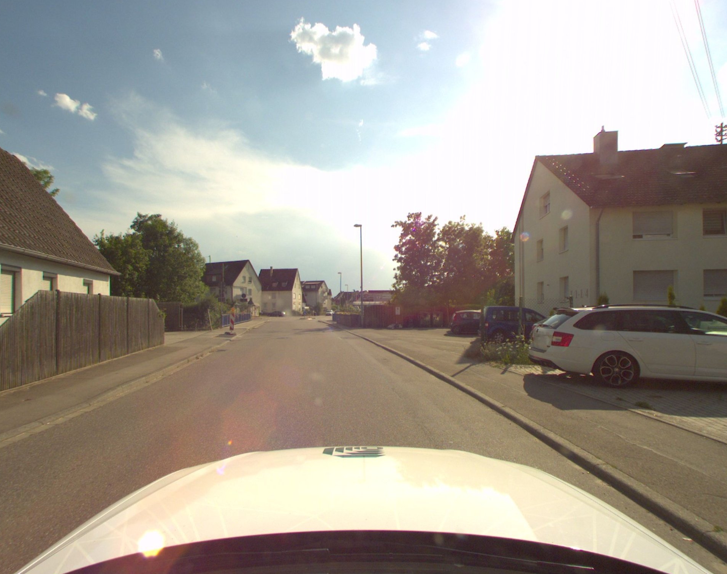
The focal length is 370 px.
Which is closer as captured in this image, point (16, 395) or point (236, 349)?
point (16, 395)

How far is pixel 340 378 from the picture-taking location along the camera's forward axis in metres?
8.63

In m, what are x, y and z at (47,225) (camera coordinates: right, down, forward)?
(-10.18, -1.95, 11.54)

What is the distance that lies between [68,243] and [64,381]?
640 centimetres

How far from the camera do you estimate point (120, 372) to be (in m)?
9.20

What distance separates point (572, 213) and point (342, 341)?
13.5 meters

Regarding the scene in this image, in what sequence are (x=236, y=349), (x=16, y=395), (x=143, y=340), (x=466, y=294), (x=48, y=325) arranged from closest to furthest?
(x=16, y=395)
(x=48, y=325)
(x=143, y=340)
(x=236, y=349)
(x=466, y=294)

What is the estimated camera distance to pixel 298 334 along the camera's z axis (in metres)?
23.5

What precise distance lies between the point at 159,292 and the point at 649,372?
35.9 m

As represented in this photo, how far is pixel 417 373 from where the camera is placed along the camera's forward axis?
9.08 metres

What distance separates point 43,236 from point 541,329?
44.0 ft

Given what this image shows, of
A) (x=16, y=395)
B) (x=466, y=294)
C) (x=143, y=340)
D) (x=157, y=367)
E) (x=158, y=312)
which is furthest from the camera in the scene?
(x=466, y=294)

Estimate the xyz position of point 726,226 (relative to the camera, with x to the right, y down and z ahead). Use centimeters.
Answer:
(1609, -257, 1726)

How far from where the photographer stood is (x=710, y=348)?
6354 millimetres

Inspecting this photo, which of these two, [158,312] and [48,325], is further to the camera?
[158,312]

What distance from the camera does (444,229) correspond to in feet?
137

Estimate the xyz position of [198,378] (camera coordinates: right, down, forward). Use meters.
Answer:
(-4.17, 2.28, 9.03)

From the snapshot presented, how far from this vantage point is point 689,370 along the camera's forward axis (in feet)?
20.9

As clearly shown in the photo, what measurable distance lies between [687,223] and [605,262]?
372cm

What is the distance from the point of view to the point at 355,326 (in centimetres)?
2931

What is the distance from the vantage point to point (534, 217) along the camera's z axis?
2558cm

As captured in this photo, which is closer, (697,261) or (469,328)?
(697,261)

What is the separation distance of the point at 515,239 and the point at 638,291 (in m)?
12.9
